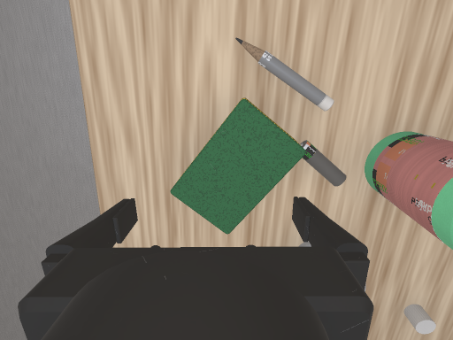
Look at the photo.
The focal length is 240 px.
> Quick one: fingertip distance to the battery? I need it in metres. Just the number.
0.117
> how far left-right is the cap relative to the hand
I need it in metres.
right by 0.210
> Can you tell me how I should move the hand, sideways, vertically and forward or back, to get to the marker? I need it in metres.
right by 0.057 / up by 0.079 / forward by 0.077
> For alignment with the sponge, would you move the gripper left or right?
right
